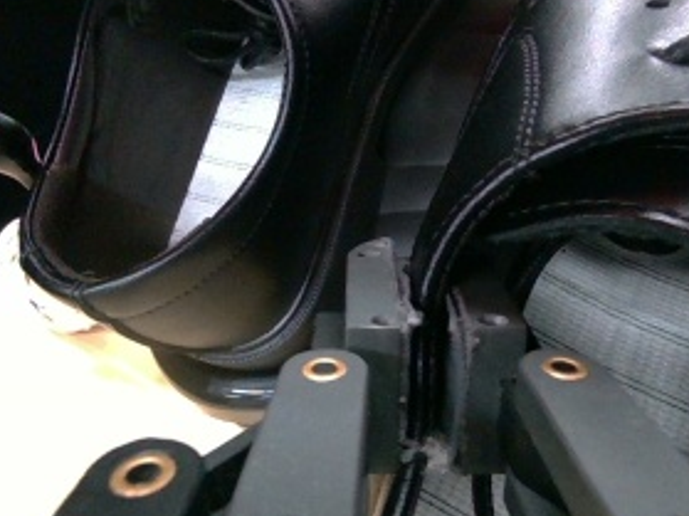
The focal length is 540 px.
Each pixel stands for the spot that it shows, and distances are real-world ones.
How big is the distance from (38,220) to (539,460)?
0.143 meters

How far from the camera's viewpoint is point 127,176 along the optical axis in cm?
18.8

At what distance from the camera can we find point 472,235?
0.089 m

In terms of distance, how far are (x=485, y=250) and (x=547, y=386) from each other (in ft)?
0.114

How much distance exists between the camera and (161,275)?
13.3cm

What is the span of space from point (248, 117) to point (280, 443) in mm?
174

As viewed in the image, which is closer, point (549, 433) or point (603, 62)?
point (549, 433)

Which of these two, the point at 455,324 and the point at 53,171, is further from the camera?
the point at 53,171

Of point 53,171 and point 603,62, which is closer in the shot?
point 603,62

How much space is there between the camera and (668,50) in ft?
0.249

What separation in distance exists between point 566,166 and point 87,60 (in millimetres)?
154

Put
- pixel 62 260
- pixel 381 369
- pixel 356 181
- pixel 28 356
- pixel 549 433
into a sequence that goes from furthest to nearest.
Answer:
pixel 28 356 > pixel 356 181 > pixel 62 260 > pixel 381 369 > pixel 549 433

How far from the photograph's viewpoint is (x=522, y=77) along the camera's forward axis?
0.090m

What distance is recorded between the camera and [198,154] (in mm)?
210

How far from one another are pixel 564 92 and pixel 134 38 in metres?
0.153

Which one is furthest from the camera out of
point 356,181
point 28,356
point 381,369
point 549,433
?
point 28,356

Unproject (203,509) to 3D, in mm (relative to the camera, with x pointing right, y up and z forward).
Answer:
(-15, -26, 57)

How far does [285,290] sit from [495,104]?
0.099 m

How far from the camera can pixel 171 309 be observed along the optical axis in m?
0.144

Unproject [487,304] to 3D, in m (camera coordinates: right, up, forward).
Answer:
(0.023, -0.007, 0.083)

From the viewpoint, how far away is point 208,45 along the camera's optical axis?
203 millimetres

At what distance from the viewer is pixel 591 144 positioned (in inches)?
2.97

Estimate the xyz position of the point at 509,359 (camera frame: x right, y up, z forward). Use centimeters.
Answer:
(2.4, -1.5, 7.7)
